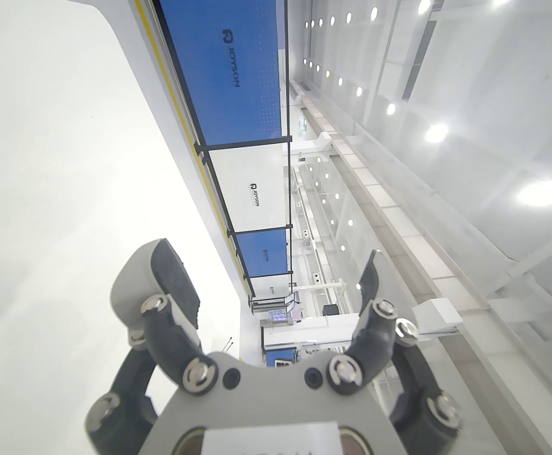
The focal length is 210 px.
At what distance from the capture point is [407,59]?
11.780ft

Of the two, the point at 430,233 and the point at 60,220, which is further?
the point at 430,233

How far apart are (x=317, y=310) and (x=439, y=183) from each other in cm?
389.2

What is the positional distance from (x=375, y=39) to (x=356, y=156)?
2.512 meters

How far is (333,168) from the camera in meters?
5.877

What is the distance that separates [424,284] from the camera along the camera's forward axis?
3.365 meters

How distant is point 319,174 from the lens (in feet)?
21.901

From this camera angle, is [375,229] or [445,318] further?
[375,229]

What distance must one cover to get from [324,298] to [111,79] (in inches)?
229.55

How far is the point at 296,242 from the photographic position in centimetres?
636.7

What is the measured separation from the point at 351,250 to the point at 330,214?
1.809 meters

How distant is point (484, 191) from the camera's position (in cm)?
270.6

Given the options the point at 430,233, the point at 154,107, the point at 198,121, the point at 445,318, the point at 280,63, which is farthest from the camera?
the point at 430,233

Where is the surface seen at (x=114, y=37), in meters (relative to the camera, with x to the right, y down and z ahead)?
(-0.246, -0.315, 0.290)

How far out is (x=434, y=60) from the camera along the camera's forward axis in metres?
3.105

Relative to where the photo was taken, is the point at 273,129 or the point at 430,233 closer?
the point at 273,129

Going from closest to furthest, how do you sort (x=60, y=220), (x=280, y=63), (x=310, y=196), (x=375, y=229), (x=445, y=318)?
1. (x=60, y=220)
2. (x=280, y=63)
3. (x=445, y=318)
4. (x=375, y=229)
5. (x=310, y=196)

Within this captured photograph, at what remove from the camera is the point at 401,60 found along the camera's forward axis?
3729 millimetres

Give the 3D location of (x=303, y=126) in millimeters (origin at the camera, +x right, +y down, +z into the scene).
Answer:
(1145, -4158, 7147)

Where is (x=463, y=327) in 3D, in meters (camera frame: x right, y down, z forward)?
(2.536, 1.161, 2.524)

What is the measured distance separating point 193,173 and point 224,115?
687 mm

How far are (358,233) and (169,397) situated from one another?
524.3 cm

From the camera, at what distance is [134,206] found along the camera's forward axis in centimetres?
30.3
